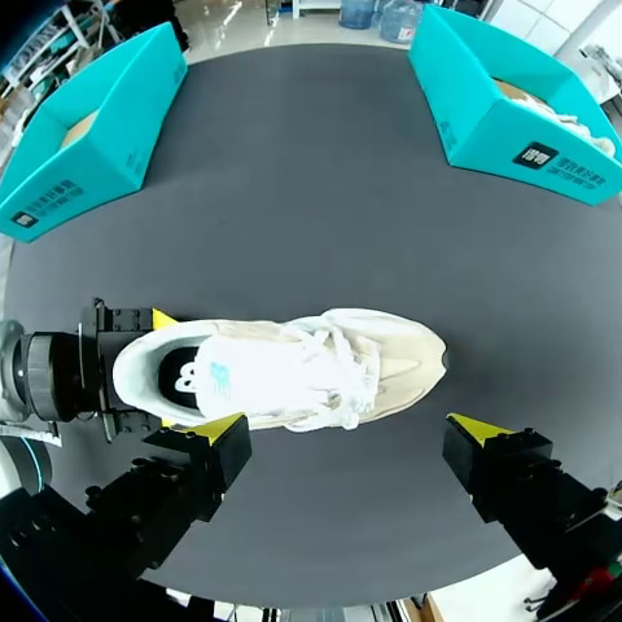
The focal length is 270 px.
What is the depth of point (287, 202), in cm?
28.0
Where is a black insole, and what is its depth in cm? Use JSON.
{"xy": [170, 368], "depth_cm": 21.6}
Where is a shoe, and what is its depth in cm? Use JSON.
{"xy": [346, 368], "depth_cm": 18.1}
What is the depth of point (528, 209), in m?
0.319
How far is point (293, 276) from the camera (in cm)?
27.5
